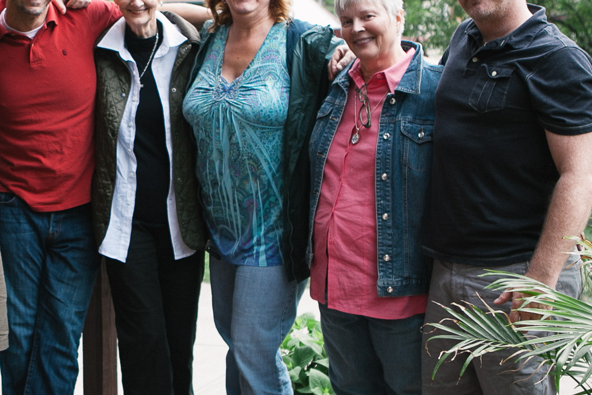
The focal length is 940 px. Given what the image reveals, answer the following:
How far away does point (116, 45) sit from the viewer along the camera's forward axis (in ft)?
9.29

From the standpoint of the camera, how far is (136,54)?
113 inches

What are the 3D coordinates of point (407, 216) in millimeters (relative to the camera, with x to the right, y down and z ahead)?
(287, 49, 2476)

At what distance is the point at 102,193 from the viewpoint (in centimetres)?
283

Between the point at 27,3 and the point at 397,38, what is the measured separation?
1.06 meters

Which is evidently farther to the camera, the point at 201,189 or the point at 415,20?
the point at 415,20

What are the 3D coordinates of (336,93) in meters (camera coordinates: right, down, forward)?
(0.11, -0.29, 2.62)

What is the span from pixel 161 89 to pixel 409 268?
937 millimetres

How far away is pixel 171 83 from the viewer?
2.84 m

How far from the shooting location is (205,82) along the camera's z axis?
2744 mm

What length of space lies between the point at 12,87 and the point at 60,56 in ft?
0.56

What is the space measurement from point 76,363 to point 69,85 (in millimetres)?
896

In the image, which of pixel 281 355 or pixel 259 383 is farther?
pixel 281 355

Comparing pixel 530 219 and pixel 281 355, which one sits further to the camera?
pixel 281 355

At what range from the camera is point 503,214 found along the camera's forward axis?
224cm

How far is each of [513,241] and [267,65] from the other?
881 millimetres

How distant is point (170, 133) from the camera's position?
2.82 meters

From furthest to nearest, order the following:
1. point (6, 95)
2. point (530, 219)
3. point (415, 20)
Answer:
point (415, 20) > point (6, 95) > point (530, 219)

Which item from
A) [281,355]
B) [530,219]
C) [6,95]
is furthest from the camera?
[281,355]

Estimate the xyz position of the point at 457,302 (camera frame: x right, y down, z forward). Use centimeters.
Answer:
(38, 25, 226)

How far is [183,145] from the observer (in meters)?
2.82

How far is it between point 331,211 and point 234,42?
61 cm

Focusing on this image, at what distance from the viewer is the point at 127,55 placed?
2.82 m
